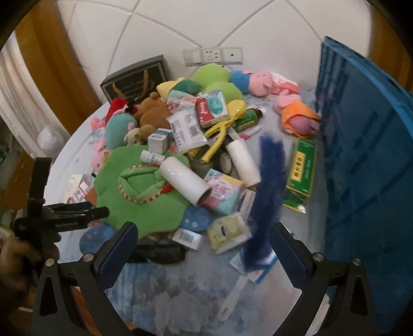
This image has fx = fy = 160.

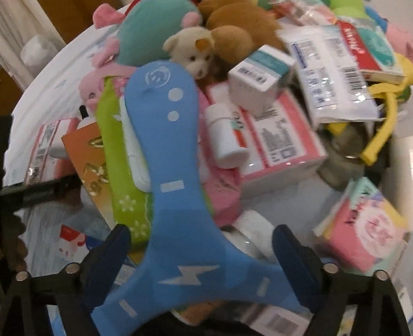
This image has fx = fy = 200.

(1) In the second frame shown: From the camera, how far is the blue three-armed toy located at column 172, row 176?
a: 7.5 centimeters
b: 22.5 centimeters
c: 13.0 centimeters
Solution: c: 13.0 centimeters
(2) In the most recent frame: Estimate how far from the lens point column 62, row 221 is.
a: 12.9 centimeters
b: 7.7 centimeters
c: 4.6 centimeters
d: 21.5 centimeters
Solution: d: 21.5 centimeters
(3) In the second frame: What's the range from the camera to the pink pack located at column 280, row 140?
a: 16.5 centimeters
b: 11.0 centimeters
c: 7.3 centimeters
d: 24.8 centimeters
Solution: a: 16.5 centimeters
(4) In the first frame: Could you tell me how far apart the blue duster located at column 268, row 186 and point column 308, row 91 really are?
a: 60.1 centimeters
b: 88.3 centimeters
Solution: a: 60.1 centimeters
